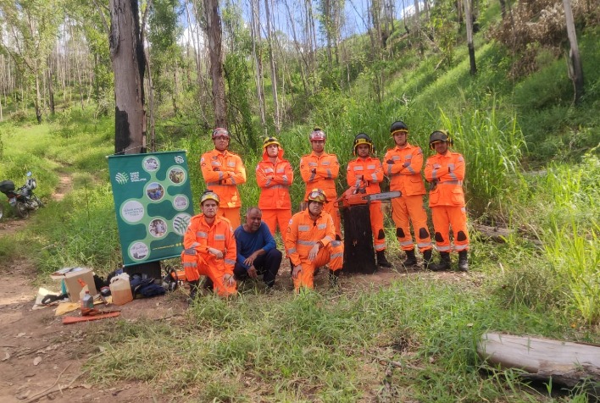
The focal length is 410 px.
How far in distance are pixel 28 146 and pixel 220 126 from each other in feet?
44.8

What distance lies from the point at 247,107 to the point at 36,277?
5.47 metres

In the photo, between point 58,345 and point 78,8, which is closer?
point 58,345

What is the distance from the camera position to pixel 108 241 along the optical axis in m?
6.56

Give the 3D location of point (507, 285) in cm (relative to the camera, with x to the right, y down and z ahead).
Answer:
(186, 76, 366)

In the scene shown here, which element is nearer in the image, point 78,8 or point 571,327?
point 571,327

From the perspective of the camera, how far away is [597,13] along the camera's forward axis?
1068 cm

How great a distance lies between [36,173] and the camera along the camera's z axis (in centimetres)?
1191

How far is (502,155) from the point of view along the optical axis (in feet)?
18.4

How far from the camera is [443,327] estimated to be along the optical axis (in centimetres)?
305

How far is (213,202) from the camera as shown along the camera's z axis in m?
4.32

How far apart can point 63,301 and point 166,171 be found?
6.15ft

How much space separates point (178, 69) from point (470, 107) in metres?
22.0

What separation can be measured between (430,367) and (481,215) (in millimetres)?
3633

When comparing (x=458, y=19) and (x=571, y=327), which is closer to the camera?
(x=571, y=327)

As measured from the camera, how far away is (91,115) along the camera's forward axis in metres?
25.0

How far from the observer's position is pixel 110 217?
776 centimetres

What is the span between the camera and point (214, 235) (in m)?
4.34

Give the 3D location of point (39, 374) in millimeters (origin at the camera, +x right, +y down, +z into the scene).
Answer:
(-1993, 1325, 3117)

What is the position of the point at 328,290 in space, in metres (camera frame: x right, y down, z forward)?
(0.30, 0.95, 4.34)

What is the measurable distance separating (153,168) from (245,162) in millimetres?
3871

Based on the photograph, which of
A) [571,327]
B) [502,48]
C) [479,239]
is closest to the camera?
[571,327]

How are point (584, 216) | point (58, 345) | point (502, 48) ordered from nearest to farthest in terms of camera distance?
point (58, 345), point (584, 216), point (502, 48)
